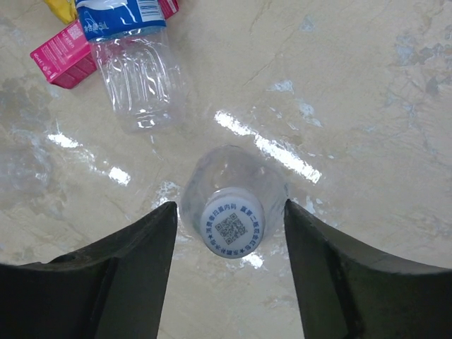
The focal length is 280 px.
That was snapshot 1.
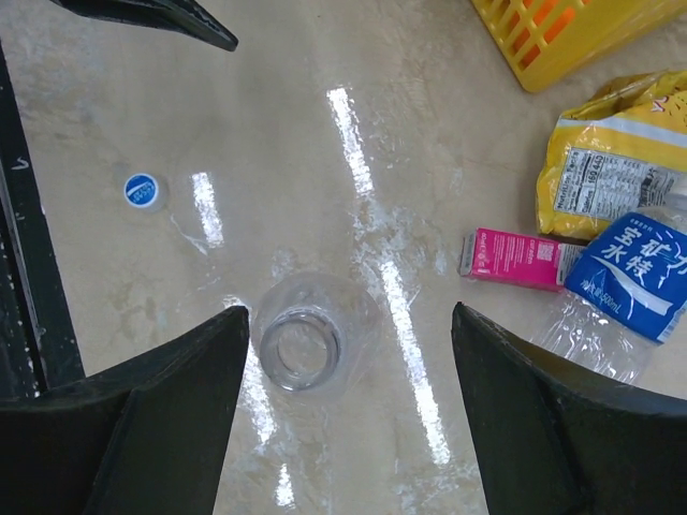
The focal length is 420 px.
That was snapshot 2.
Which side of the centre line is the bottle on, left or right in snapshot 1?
Left
